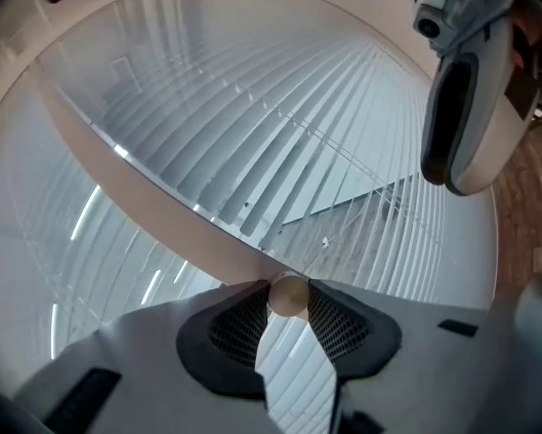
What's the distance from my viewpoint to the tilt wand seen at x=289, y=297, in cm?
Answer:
9.9 centimeters.
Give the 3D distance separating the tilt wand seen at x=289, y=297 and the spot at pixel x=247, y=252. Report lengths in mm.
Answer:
41 millimeters.
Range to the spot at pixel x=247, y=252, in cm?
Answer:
10.0 centimeters.
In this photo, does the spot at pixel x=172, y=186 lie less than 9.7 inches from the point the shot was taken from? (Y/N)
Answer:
Y.
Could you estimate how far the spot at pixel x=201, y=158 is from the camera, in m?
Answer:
0.134 meters.
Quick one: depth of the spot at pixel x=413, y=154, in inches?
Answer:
7.8 inches.
